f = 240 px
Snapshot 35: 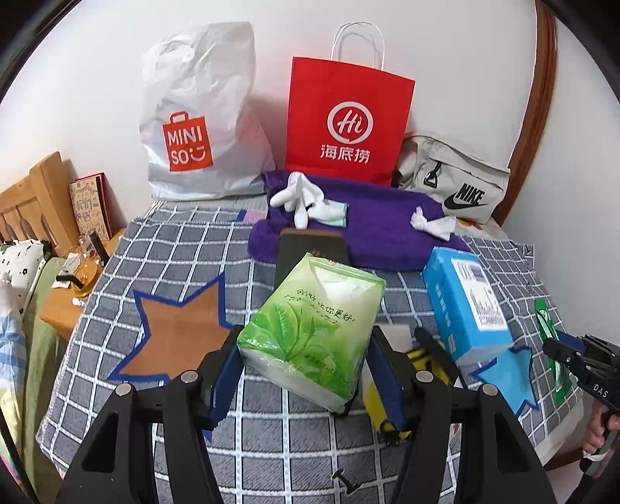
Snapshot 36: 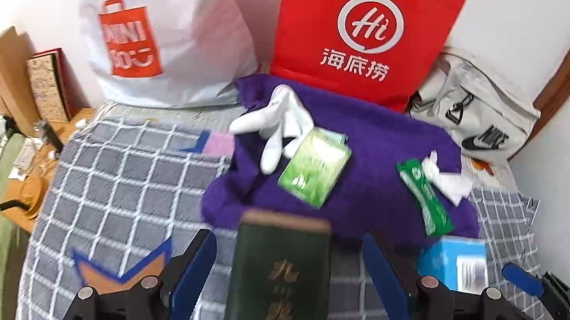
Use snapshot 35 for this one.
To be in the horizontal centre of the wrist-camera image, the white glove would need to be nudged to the left.
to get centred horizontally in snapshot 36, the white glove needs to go left.
